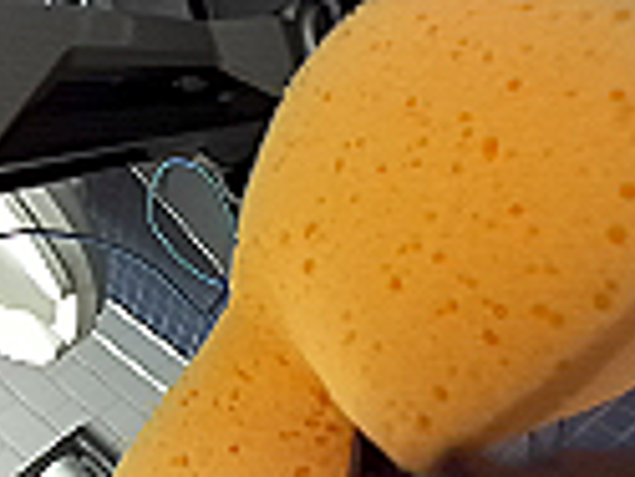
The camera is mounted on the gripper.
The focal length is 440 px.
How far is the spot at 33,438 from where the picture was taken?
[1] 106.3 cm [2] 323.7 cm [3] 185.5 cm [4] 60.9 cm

1

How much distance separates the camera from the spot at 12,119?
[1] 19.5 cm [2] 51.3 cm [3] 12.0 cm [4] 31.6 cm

1

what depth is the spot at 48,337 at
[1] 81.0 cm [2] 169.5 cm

1

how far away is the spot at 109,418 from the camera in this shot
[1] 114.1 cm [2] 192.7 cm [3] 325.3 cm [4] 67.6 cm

1

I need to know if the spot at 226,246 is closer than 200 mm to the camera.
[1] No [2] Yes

1

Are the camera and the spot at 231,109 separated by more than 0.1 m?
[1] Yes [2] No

1

